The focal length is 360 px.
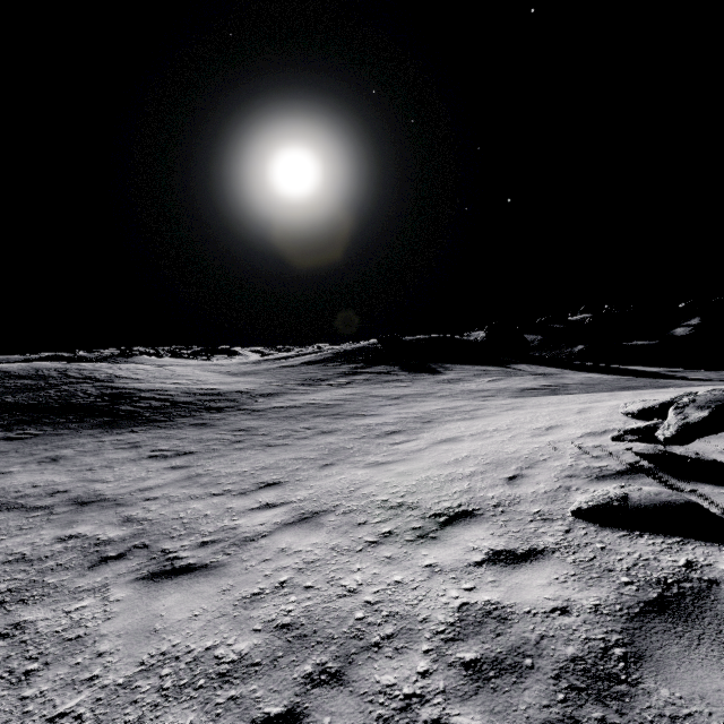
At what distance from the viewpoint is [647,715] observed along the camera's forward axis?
193 cm

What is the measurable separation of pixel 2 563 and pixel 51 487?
3.48m

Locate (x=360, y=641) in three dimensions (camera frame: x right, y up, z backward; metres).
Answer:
(-0.01, -2.14, -2.77)

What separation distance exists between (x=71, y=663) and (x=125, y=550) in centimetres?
227

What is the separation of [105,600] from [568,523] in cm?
518

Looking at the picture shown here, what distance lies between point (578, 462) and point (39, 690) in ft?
21.1

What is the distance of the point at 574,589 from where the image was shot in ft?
9.31

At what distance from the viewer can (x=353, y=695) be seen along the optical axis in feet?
7.79

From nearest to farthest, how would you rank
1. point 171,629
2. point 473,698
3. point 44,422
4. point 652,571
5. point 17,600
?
point 473,698
point 652,571
point 171,629
point 17,600
point 44,422

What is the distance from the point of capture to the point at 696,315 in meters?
71.5

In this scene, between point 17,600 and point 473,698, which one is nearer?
point 473,698

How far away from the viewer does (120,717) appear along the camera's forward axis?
8.43ft

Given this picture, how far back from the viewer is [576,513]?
3920mm

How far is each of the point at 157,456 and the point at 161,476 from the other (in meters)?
1.75

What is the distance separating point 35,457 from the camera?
10.4 metres

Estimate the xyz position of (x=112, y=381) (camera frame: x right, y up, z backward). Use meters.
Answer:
(-15.02, -1.19, -21.80)

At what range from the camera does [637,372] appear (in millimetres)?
22500

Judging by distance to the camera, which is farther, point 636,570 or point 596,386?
point 596,386

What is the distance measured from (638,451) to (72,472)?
11942 mm

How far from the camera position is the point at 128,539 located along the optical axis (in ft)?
18.4

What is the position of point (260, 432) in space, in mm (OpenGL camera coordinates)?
(-3306, -2309, -11820)

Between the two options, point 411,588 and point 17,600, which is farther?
point 17,600

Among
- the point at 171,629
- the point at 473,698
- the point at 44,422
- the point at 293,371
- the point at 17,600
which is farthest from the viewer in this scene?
the point at 293,371
